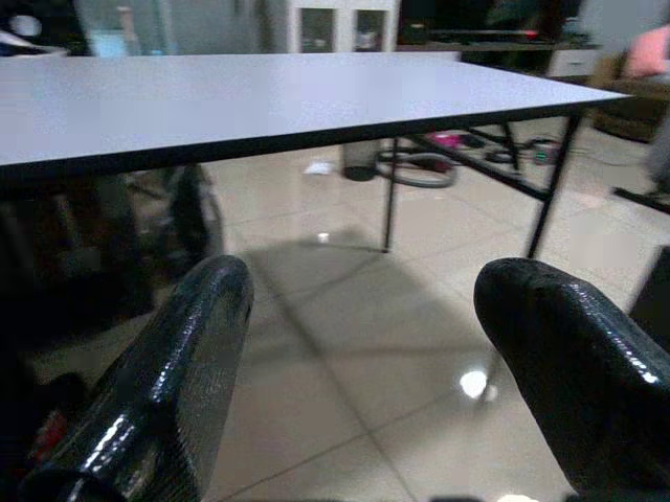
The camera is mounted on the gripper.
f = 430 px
### Depth of the surface at (394,482) from the viewer? Use metres. Digits only.
0.814

### At what distance from the camera does the surface at (615,322) appear? Use metres. Digits only.
0.067

### The surface at (559,333) further away than the surface at (352,457)? Write 1 for yes and 0 for no.
0

### Can you tell me which is farther away, the surface at (381,68) or the surface at (209,304)?
surface at (381,68)

### How far does the surface at (532,316) lie from the point of view of this shot? Use metres. Digits only.
0.081

### Using depth, how far is the surface at (209,304) from the surface at (381,68)? Use metres. Digits only.
0.946

